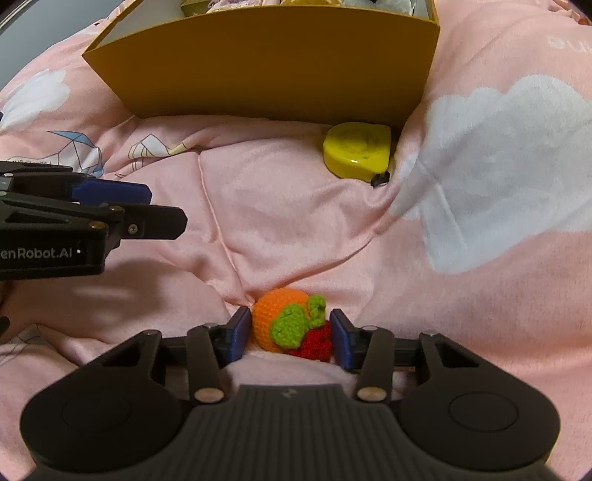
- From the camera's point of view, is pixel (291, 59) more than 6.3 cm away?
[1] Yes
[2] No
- 1
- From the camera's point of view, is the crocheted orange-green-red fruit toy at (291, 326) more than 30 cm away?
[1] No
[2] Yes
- 1
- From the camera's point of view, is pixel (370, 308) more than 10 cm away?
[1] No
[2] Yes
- 2
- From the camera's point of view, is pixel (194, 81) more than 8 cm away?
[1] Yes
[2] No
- 1
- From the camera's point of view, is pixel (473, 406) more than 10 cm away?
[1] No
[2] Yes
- 1
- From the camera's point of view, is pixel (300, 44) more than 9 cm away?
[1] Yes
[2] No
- 1
